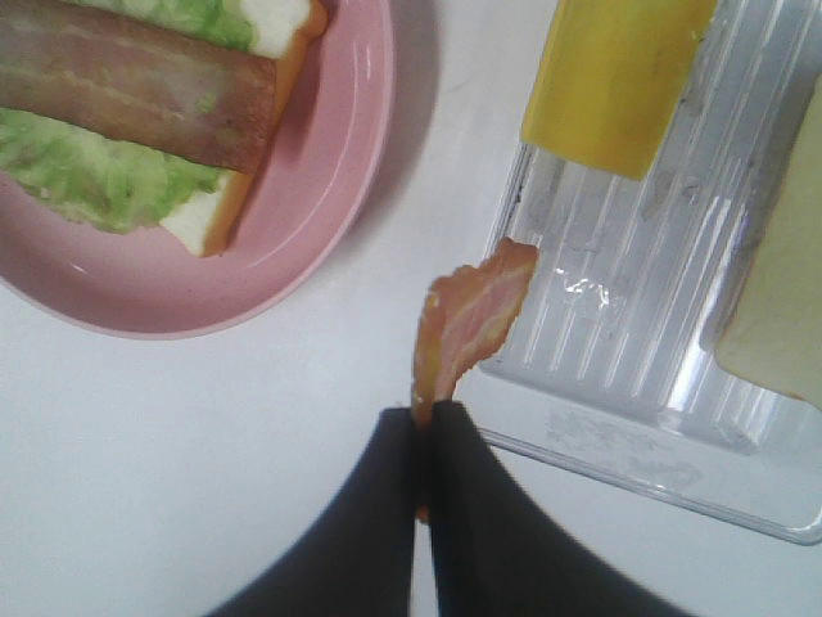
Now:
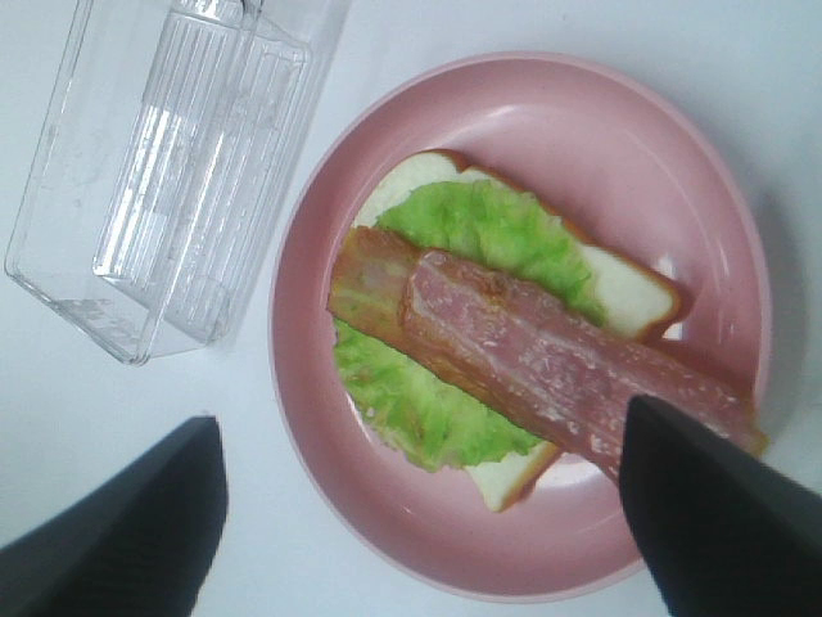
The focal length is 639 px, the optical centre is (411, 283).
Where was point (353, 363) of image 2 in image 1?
[9, 144]
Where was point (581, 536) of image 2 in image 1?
[283, 257]
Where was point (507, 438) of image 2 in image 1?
[191, 180]
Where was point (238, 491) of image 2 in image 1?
out of view
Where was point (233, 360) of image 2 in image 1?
out of view
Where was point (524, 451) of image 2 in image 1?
[210, 189]
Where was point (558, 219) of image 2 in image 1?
out of view
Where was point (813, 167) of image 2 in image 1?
out of view
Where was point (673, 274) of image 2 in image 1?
out of view
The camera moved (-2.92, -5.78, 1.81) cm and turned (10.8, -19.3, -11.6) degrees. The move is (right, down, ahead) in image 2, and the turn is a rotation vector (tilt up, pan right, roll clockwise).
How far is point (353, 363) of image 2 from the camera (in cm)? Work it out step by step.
Match in image 1: (9, 144)
Lens distortion: small
Without the rotation = (9, 144) rotated by (-10.8, 19.3, 11.6) degrees = (289, 230)
Shift in y = 230 - 363 = -133 px
Pixels from centre = 230 - 283 = -53 px
Depth = (focal length · move down - pixels from centre · move ahead) / shift = (639 · (-5.78) - (-53) · 1.81) / (-133) = (-3693.42 - (-95.93)) / (-133) = -3597.49 / (-133) = 27.0 cm
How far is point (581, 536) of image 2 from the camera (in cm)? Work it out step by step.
Match in image 1: (283, 257)
Lens distortion: small
Without the rotation = (283, 257) rotated by (-10.8, 19.3, 11.6) degrees = (495, 375)
Shift in y = 375 - 536 = -161 px
Pixels from centre = 375 - 283 = 92 px
Depth = (focal length · move down - pixels from centre · move ahead) / shift = (639 · (-5.78) - 92 · 1.81) / (-161) = (-3693.42 - 166.52) / (-161) = -3859.94 / (-161) = 24.0 cm
